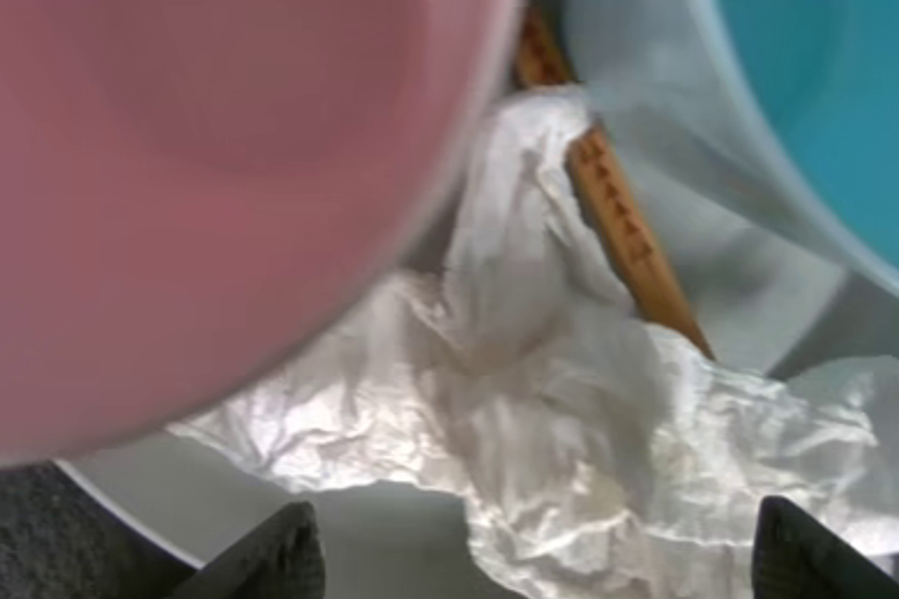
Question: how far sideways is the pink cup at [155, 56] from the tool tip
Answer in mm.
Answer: 63 mm to the left

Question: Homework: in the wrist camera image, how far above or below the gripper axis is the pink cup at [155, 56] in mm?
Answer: 51 mm up

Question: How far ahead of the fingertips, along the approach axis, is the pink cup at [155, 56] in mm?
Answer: 56 mm

